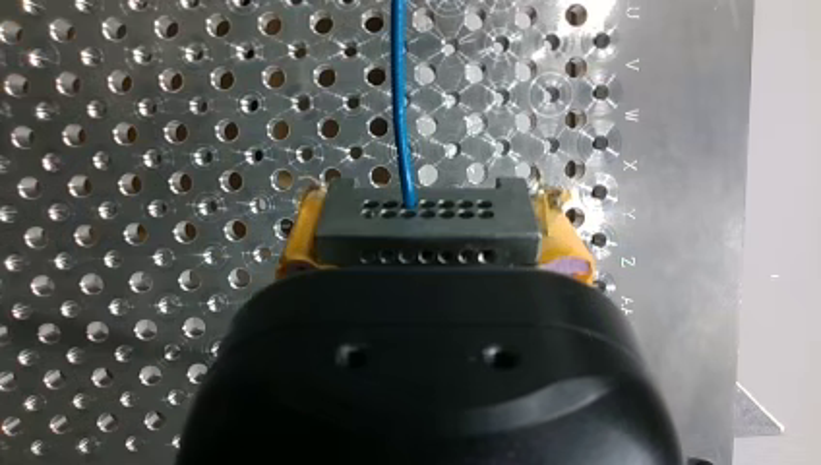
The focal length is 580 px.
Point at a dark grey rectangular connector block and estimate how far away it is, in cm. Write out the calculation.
Pixel: (471, 227)
Endpoints: (320, 221), (535, 221)
Apparent size = 535 − 320 = 215 px
Actual size ≈ 4.0 cm
Distance from the camera = focal length × actual size ÷ apparent size = 580 × 4.0 ÷ 215 = 10.8 cm
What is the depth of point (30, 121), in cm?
22.9
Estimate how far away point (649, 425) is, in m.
0.068
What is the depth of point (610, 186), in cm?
24.1
